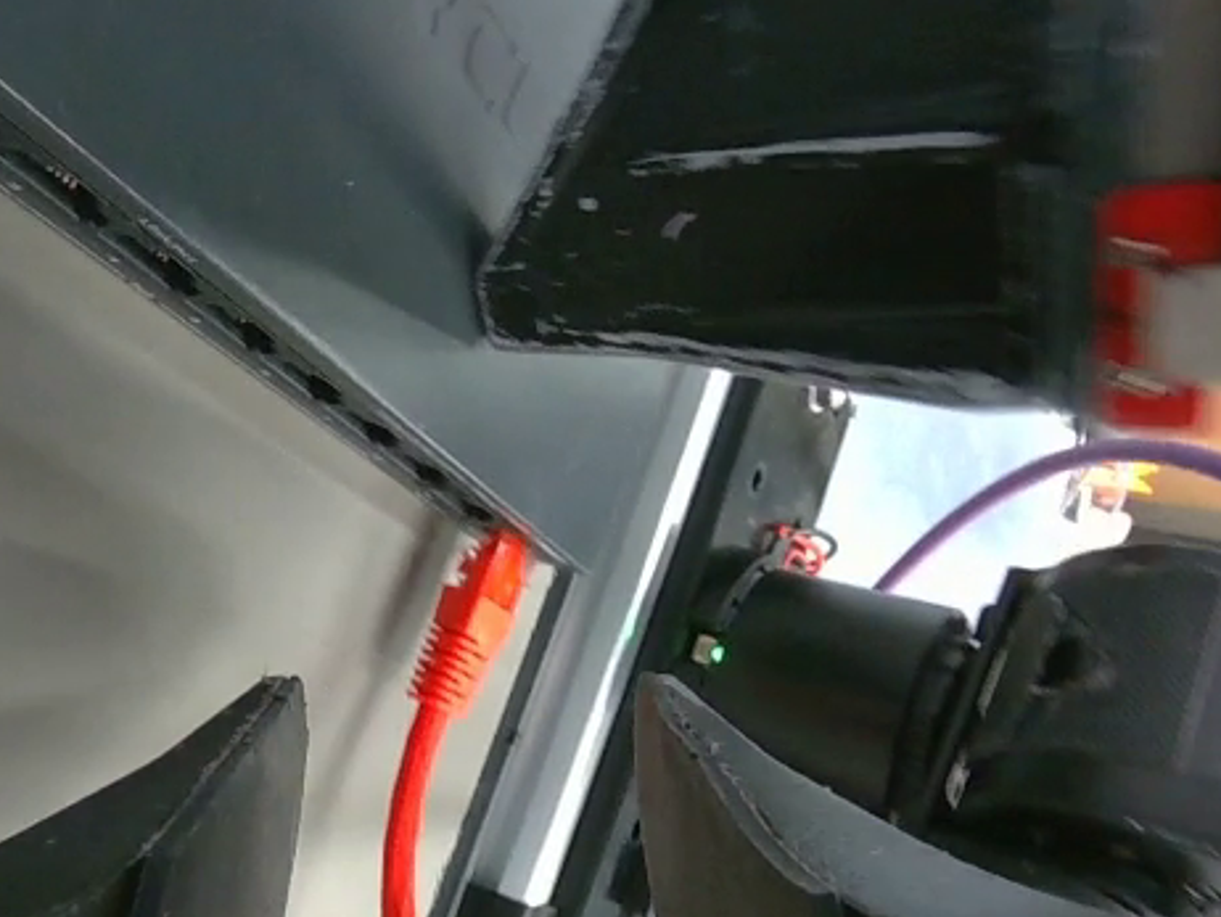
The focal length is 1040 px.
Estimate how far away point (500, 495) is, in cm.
16.3
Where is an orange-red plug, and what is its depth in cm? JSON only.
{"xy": [479, 603], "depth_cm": 18.2}
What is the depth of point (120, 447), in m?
0.134
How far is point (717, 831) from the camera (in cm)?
9.6
